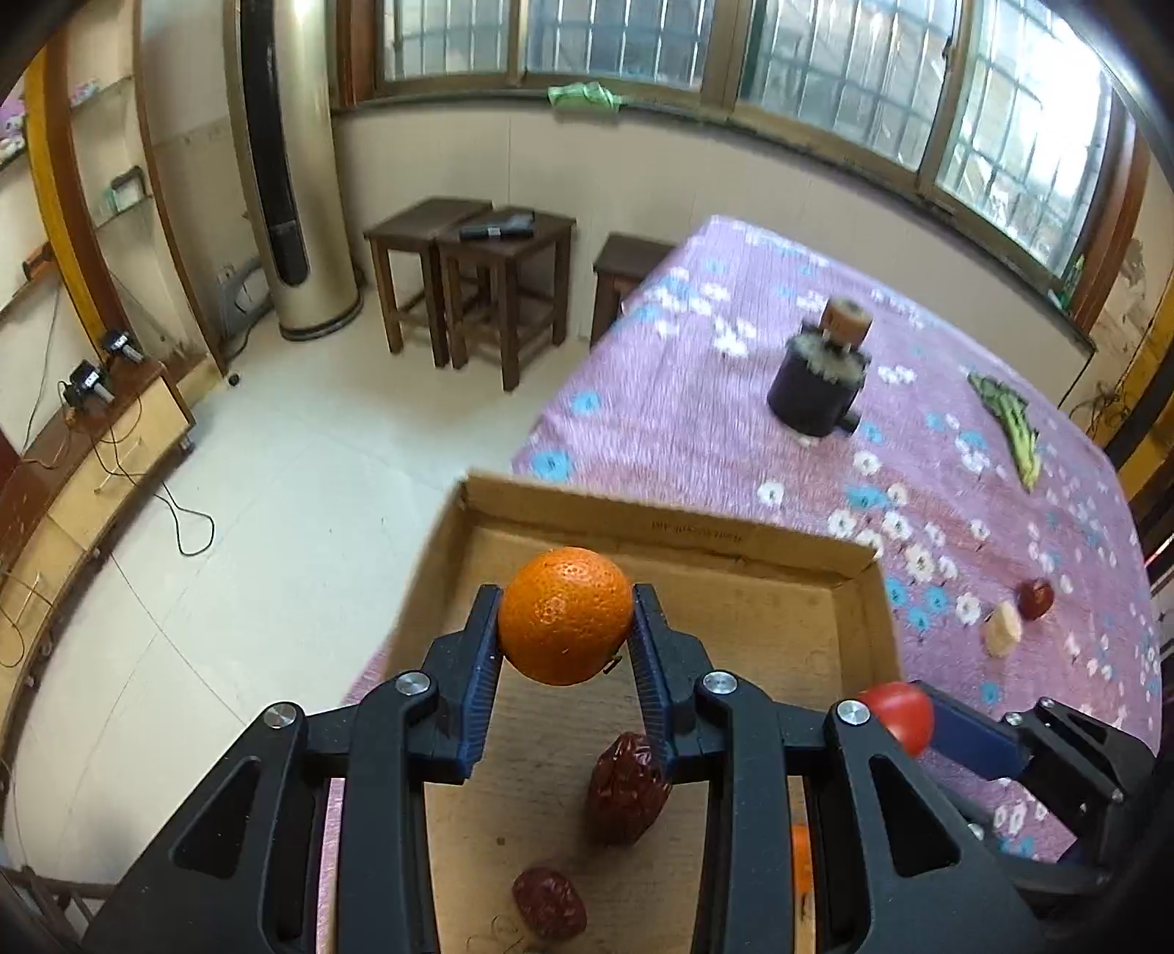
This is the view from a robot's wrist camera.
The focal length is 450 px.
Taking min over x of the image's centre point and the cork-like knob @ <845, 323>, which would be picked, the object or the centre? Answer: the centre
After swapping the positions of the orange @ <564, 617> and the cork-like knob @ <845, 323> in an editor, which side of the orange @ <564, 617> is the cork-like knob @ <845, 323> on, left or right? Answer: left
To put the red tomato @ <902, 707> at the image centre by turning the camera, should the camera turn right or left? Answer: right
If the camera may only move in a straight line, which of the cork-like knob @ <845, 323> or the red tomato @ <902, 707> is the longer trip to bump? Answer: the cork-like knob
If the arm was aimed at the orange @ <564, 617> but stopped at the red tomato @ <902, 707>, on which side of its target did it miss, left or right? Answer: right
